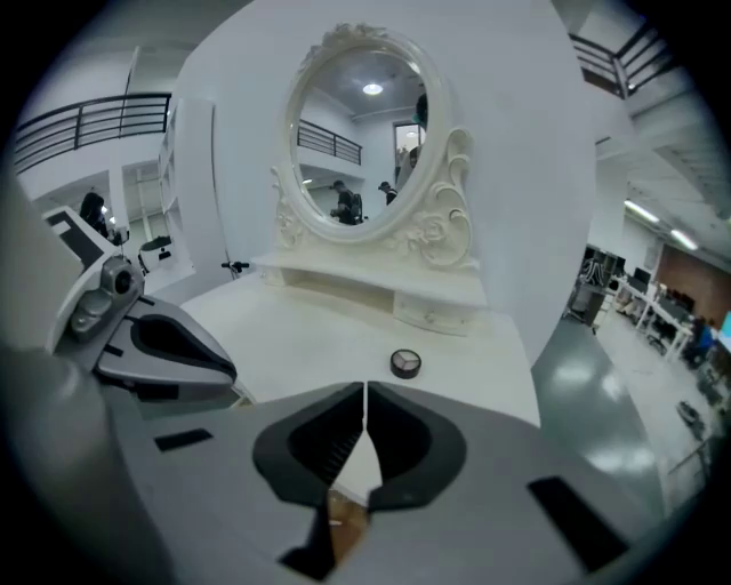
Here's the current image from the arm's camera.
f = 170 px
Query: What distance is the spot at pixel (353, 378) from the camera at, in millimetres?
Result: Roughly 245 millimetres.
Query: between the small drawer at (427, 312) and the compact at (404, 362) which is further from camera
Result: The small drawer.
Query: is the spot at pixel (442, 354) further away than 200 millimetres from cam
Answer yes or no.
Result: Yes.
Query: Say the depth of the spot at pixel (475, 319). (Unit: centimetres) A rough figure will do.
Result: Roughly 30 centimetres.
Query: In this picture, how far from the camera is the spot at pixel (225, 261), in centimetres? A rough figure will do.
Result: Roughly 98 centimetres.
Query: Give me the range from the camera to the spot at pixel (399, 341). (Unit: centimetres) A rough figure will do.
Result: Roughly 32 centimetres.
